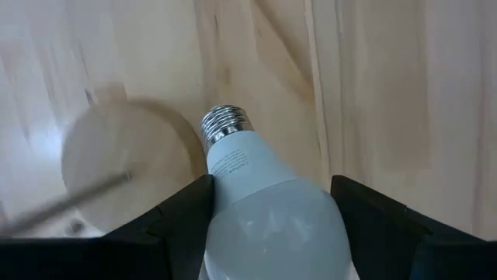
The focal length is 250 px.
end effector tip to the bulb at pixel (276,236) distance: 0.028 metres
